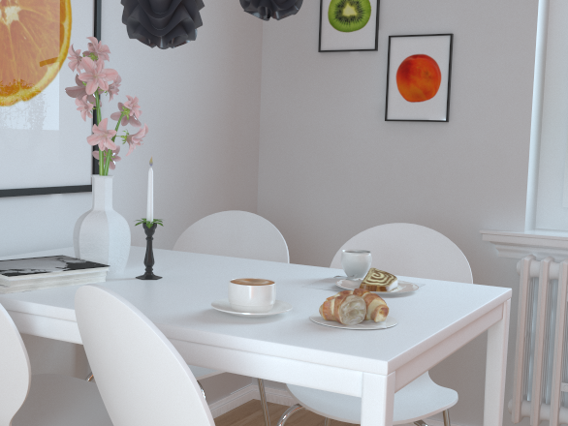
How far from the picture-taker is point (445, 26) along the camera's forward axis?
10.5 feet

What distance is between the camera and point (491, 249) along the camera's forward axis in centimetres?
317

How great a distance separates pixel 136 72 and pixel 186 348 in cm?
149

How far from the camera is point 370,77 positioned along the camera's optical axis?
3345mm

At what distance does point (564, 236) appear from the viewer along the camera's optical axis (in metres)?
3.00

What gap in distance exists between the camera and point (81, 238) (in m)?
2.06

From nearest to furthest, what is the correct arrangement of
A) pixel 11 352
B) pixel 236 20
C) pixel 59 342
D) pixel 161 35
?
pixel 11 352 < pixel 161 35 < pixel 59 342 < pixel 236 20

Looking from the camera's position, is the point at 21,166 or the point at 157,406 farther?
the point at 21,166

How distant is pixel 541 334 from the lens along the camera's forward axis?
117 inches

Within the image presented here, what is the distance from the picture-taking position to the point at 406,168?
3301mm

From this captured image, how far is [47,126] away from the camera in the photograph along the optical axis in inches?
96.7

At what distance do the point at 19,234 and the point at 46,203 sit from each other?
0.13m

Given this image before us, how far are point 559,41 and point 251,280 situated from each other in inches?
79.0

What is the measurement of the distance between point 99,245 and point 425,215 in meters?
1.56

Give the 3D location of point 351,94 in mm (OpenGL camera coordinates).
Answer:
(263, 465, -3386)

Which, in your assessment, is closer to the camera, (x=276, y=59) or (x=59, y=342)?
(x=59, y=342)

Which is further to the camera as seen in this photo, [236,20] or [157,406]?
[236,20]

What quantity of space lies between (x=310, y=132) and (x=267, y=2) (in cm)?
134

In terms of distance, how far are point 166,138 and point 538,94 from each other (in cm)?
135

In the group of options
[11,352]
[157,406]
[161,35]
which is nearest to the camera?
[157,406]

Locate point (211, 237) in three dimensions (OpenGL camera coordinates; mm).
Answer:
(-241, -83, -2858)

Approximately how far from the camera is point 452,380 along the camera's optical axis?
3270 millimetres

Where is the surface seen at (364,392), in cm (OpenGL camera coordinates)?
(13, -29, -139)
